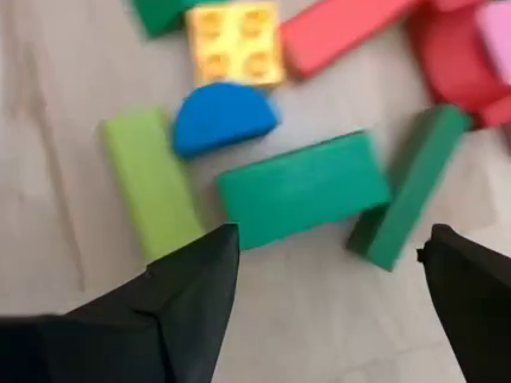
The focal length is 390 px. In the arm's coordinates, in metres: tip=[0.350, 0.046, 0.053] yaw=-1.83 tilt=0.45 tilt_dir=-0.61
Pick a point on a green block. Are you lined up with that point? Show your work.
Green block: pixel (300, 190)
Where the gripper would land: (313, 227)
Error right in the image ~ -0.005 m
Error up in the image ~ 0.013 m
Image right, in the arm's axes = (cos(yaw), sin(yaw)) = (cos(-1.83), sin(-1.83)) = (-0.256, -0.967)
Image up, in the arm's axes = (-sin(yaw), cos(yaw)) = (0.967, -0.256)
Move = error right * image right + error up * image up = -0.005 * (-0.256, -0.967) + 0.013 * (0.967, -0.256) = (0.014, 0.002) m
New position = tip + move = (0.350, 0.046) + (0.014, 0.002) = (0.364, 0.048) m
Length of the move = sqrt(0.014**2 + 0.002**2) = 0.014 m
Lined up (within 0.02 m)? 0.014 < 0.02, so yes
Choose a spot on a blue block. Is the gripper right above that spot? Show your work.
Blue block: pixel (226, 115)
Where the gripper would land: (313, 227)
Error right in the image ~ -0.033 m
Error up in the image ~ 0.041 m
Image right, in the arm's axes = (cos(yaw), sin(yaw)) = (cos(-1.83), sin(-1.83)) = (-0.256, -0.967)
Image up, in the arm's axes = (-sin(yaw), cos(yaw)) = (0.967, -0.256)
Move = error right * image right + error up * image up = -0.033 * (-0.256, -0.967) + 0.041 * (0.967, -0.256) = (0.048, 0.021) m
New position = tip + move = (0.350, 0.046) + (0.048, 0.021) = (0.398, 0.067) m
Length of the move = sqrt(0.048**2 + 0.021**2) = 0.052 m
Lined up (within 0.02 m)? 0.052 >= 0.02, so no
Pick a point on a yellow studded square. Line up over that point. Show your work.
Yellow studded square: pixel (231, 26)
Where the gripper would land: (313, 227)
Error right in the image ~ -0.032 m
Error up in the image ~ 0.076 m
Image right, in the arm's axes = (cos(yaw), sin(yaw)) = (cos(-1.83), sin(-1.83)) = (-0.256, -0.967)
Image up, in the arm's axes = (-sin(yaw), cos(yaw)) = (0.967, -0.256)
Move = error right * image right + error up * image up = -0.032 * (-0.256, -0.967) + 0.076 * (0.967, -0.256) = (0.082, 0.011) m
New position = tip + move = (0.350, 0.046) + (0.082, 0.011) = (0.432, 0.057) m
Length of the move = sqrt(0.082**2 + 0.011**2) = 0.083 m
Lined up before moving (within 0.02 m)? 0.083 >= 0.02, so no
